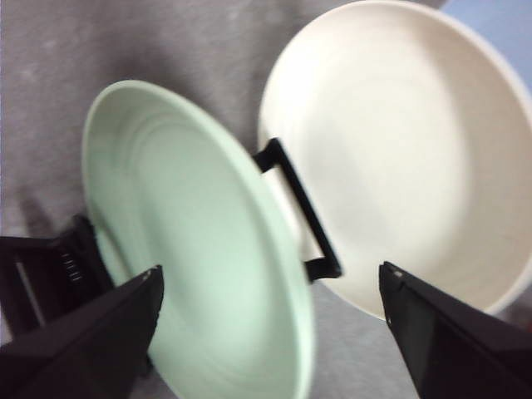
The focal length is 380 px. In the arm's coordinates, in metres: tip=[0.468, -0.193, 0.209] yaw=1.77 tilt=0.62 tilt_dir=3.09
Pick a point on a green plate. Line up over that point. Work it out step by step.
Green plate: at (179, 199)
Spot straight below the gripper: (250, 281)
Error right in the image ≈ -0.039 m
Error up in the image ≈ 0.049 m
Image right, in the arm's axes = (cos(yaw), sin(yaw)) = (cos(1.77), sin(1.77)) = (-0.198, 0.980)
Image up, in the arm's axes = (-sin(yaw), cos(yaw)) = (-0.980, -0.198)
Move = error right * image right + error up * image up = -0.039 * (-0.198, 0.980) + 0.049 * (-0.980, -0.198) = (-0.040, -0.048) m
Goal = tip + move = (0.468, -0.193) + (-0.040, -0.048) = (0.428, -0.241) m
Length of the move = sqrt((-0.040)^2 + (-0.048)^2) = 0.062 m
Lined up already (within 0.02 m)? 0.062 >= 0.02, so no
